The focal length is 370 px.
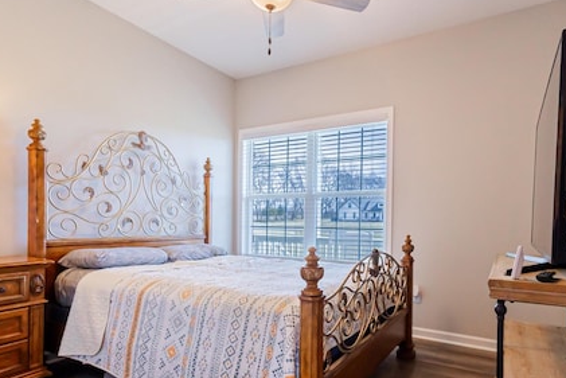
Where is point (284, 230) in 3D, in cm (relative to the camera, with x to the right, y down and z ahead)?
(2, 50, 431)

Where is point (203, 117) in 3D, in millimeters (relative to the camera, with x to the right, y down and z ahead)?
(-898, -791, 4277)

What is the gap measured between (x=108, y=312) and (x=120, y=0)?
2.50 meters

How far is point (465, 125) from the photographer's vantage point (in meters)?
3.28

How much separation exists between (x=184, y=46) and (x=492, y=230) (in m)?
3.40

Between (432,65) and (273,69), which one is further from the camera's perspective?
(273,69)

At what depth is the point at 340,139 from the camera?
13.1 feet

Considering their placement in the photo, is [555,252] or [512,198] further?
[512,198]

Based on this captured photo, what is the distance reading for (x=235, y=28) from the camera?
11.6ft

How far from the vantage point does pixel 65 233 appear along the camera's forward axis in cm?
289

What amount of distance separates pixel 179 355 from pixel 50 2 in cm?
281

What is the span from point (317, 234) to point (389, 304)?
1.59 metres

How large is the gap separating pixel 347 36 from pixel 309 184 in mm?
1517

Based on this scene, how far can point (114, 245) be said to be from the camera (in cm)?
316

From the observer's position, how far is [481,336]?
304 centimetres

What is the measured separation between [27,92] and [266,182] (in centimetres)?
249

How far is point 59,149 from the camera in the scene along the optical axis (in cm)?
294

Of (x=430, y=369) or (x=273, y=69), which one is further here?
(x=273, y=69)

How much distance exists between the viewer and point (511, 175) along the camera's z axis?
3053 millimetres

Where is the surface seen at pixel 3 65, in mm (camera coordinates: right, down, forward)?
(-1946, -850, 2654)

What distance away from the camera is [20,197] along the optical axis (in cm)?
269

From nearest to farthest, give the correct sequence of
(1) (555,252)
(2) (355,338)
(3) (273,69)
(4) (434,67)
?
(1) (555,252), (2) (355,338), (4) (434,67), (3) (273,69)

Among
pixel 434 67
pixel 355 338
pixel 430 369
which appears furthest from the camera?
pixel 434 67
